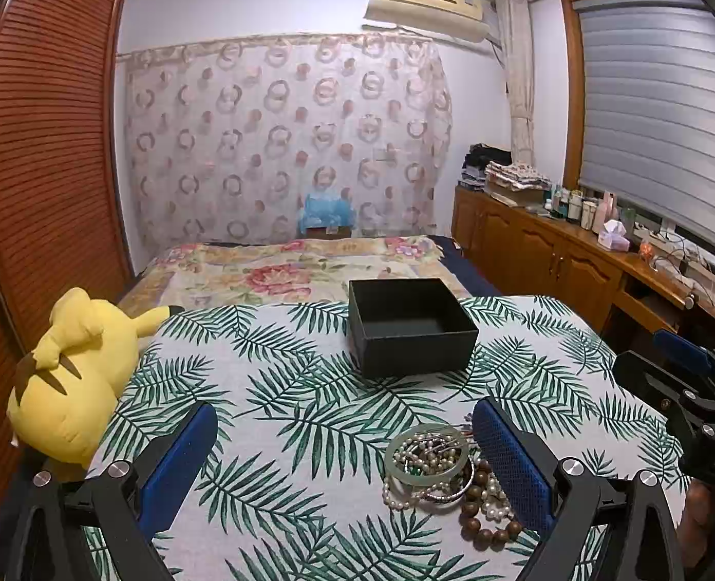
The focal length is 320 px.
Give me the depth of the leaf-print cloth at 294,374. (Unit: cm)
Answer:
33.7 centimeters.
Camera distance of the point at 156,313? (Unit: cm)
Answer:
67.6 centimeters.
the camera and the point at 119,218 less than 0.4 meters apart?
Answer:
No.
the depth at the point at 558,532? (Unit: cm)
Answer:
4.0 centimeters.
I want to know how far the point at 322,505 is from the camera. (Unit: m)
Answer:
0.204 meters.
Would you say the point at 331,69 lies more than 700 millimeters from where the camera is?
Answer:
Yes.
